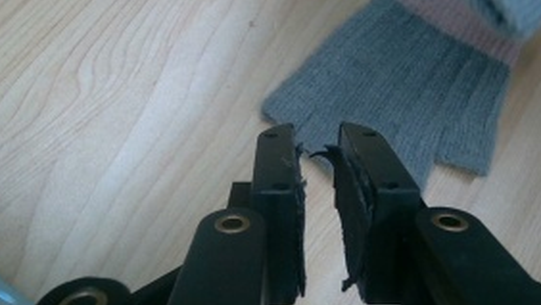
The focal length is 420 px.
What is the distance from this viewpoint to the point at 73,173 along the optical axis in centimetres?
19.5

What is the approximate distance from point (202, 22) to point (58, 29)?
0.073 meters

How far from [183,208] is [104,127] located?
55mm

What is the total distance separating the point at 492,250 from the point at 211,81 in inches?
6.85

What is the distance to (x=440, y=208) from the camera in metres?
0.078

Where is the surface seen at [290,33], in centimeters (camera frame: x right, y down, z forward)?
(1.1, -6.6, 23.3)

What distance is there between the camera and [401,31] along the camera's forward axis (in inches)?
9.06

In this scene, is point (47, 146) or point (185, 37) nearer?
point (47, 146)

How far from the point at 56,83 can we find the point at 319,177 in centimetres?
13.7

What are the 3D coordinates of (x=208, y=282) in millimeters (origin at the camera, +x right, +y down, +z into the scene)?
(-9, 19, 62)

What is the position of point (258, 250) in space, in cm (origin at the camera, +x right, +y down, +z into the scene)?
(-0.2, 1.6, 6.9)

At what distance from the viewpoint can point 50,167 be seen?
7.66 inches

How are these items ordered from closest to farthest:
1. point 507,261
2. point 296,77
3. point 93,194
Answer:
point 507,261 < point 93,194 < point 296,77

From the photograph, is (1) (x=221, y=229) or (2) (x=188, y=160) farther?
(2) (x=188, y=160)

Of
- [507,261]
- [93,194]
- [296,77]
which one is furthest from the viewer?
[296,77]

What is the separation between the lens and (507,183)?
0.710 ft

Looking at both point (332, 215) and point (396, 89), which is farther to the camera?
point (396, 89)

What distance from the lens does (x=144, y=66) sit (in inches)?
8.54

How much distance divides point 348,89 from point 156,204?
11.1 cm

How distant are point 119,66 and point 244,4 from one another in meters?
0.076

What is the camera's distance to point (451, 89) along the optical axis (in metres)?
0.227

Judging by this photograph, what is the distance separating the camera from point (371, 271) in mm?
83

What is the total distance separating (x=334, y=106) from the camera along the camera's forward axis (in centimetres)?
21.2
